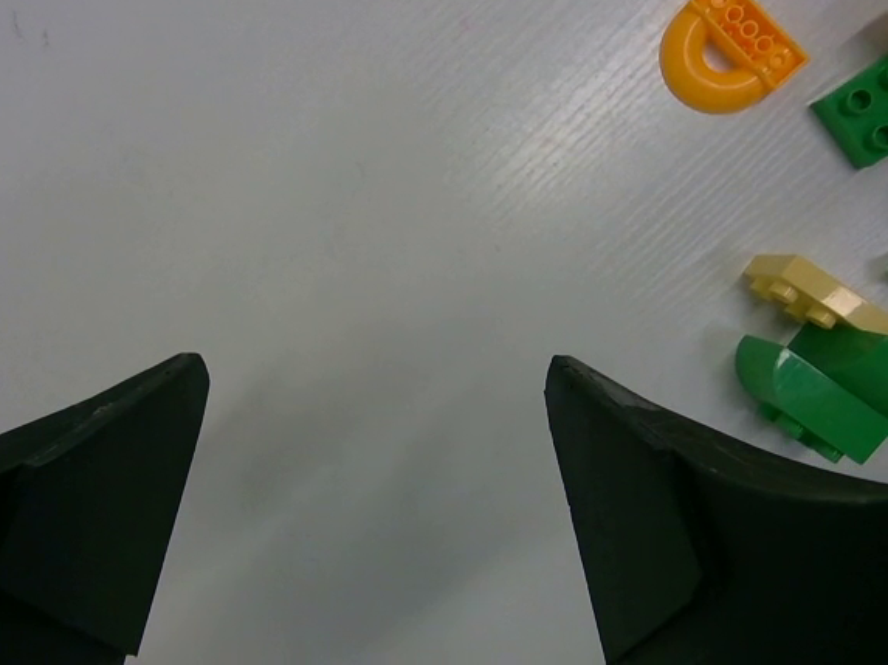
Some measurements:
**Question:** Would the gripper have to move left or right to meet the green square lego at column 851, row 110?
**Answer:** right

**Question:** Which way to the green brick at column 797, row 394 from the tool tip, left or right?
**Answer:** right

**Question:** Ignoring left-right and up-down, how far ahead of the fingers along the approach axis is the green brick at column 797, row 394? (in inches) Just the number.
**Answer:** 1.1

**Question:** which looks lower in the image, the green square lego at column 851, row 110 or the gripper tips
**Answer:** the gripper tips

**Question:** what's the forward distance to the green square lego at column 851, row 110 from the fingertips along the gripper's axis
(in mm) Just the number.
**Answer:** 113

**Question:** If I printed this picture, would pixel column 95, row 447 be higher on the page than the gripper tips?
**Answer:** no

